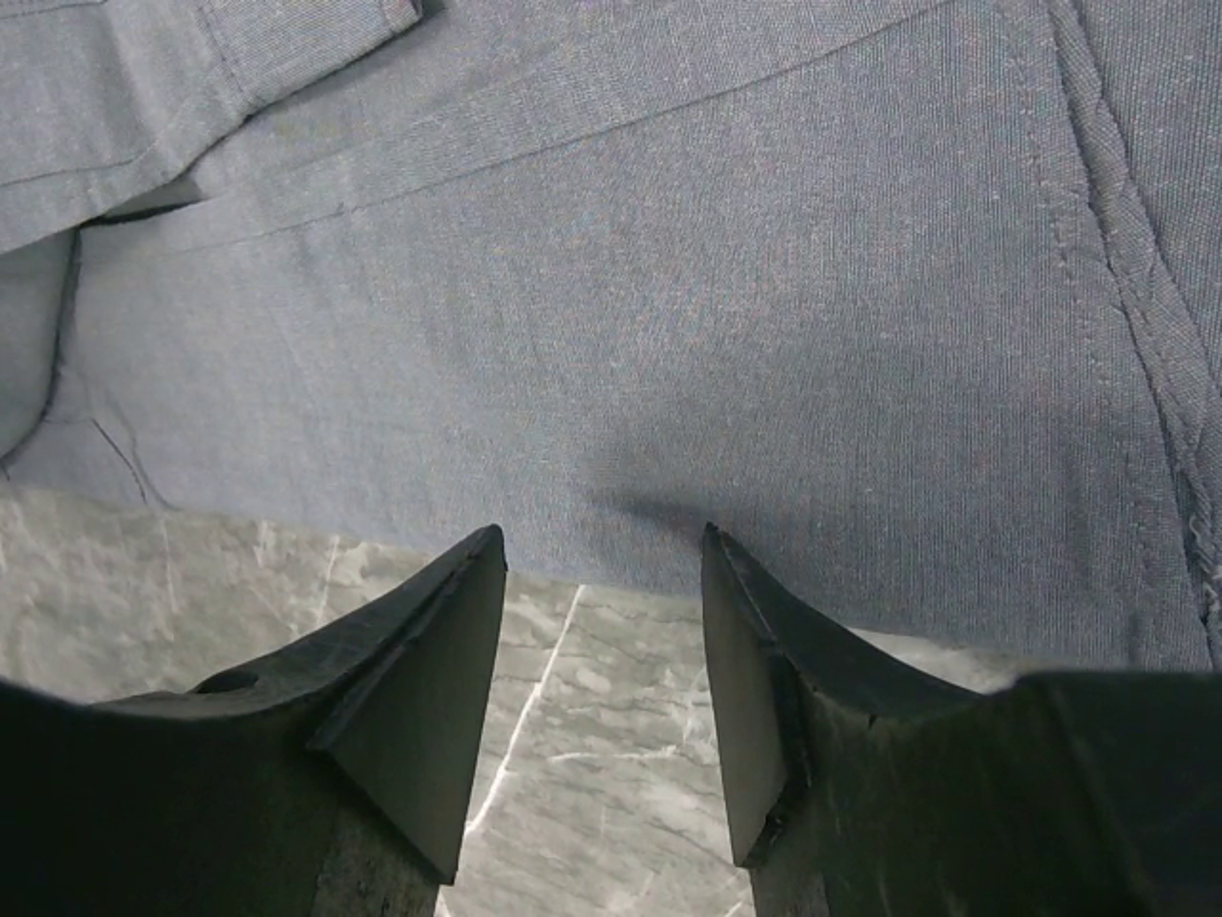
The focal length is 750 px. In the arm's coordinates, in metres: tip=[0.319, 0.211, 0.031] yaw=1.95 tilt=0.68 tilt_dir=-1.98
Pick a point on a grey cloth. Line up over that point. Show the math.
Grey cloth: at (812, 277)
Where the gripper would land: (640, 513)
Gap right in the image ≈ 0.033 m
Gap up in the image ≈ 0.054 m
Image right, in the arm's axes = (cos(yaw), sin(yaw)) = (cos(1.95), sin(1.95)) = (-0.370, 0.929)
Image up, in the arm's axes = (-sin(yaw), cos(yaw)) = (-0.929, -0.370)
Move = gap right * image right + gap up * image up = 0.033 * (-0.370, 0.929) + 0.054 * (-0.929, -0.370) = (-0.062, 0.011) m
Goal = tip + move = (0.319, 0.211) + (-0.062, 0.011) = (0.257, 0.222) m
Length of the move = sqrt((-0.062)^2 + 0.011^2) = 0.063 m
Lined up already (within 0.02 m)? 0.063 >= 0.02, so no
